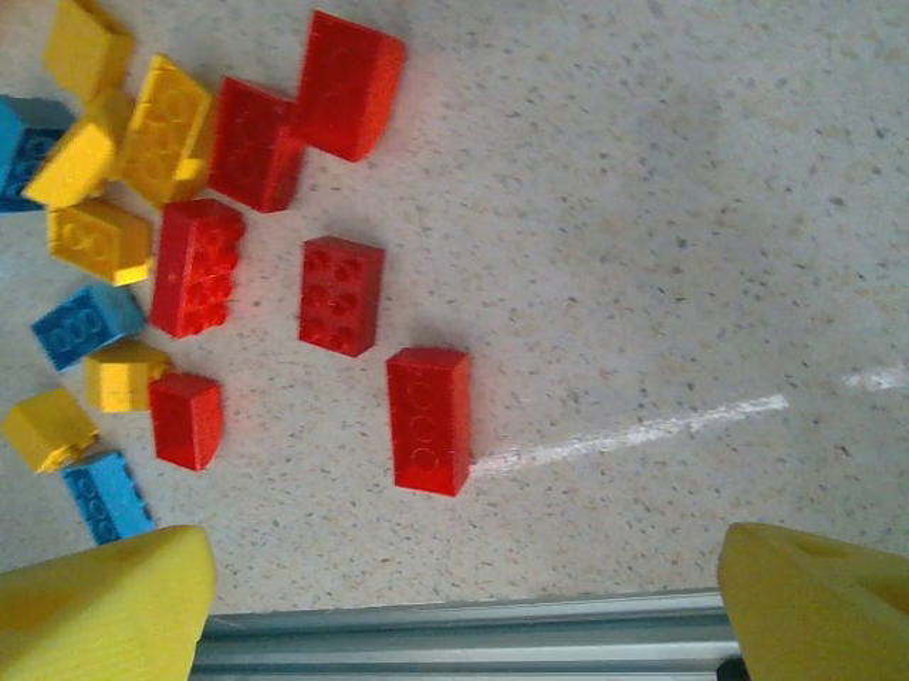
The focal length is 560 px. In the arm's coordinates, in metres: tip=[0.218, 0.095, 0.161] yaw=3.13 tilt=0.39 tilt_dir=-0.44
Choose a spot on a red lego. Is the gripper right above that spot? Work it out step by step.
Red lego: at (428, 376)
Spot straight below the gripper: (590, 325)
Gap right in the image ≈ -0.063 m
Gap up in the image ≈ -0.022 m
Image right, in the arm's axes = (cos(yaw), sin(yaw)) = (cos(3.13), sin(3.13)) = (-1.000, 0.012)
Image up, in the arm's axes = (-sin(yaw), cos(yaw)) = (-0.012, -1.000)
Move = gap right * image right + gap up * image up = -0.063 * (-1.000, 0.012) + (-0.022) * (-0.012, -1.000) = (0.063, 0.021) m
New position = tip + move = (0.218, 0.095) + (0.063, 0.021) = (0.281, 0.116) m
Distance to move = sqrt(0.063^2 + 0.021^2) = 0.066 m
Lined up (within 0.02 m)? 0.066 >= 0.02, so no
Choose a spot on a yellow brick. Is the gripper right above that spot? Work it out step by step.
Yellow brick: at (49, 429)
Spot straight below the gripper: (590, 325)
Gap right in the image ≈ -0.321 m
Gap up in the image ≈ -0.088 m
Image right, in the arm's axes = (cos(yaw), sin(yaw)) = (cos(3.13), sin(3.13)) = (-1.000, 0.012)
Image up, in the arm's axes = (-sin(yaw), cos(yaw)) = (-0.012, -1.000)
Move = gap right * image right + gap up * image up = -0.321 * (-1.000, 0.012) + (-0.088) * (-0.012, -1.000) = (0.322, 0.084) m
New position = tip + move = (0.218, 0.095) + (0.322, 0.084) = (0.540, 0.179) m
Distance to move = sqrt(0.322^2 + 0.084^2) = 0.333 m
Lined up (within 0.02 m)? 0.333 >= 0.02, so no
